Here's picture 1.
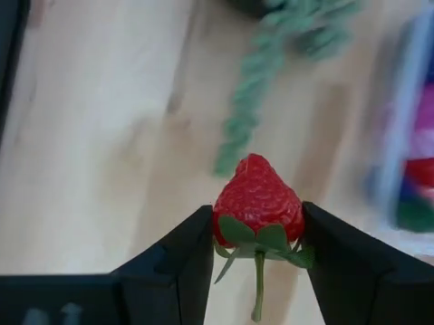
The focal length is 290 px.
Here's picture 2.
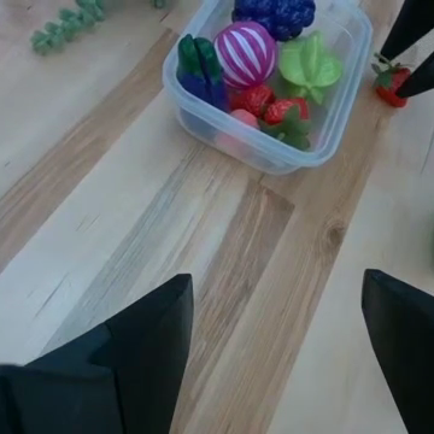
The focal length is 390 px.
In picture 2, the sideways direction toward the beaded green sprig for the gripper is left.
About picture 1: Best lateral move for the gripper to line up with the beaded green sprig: right.
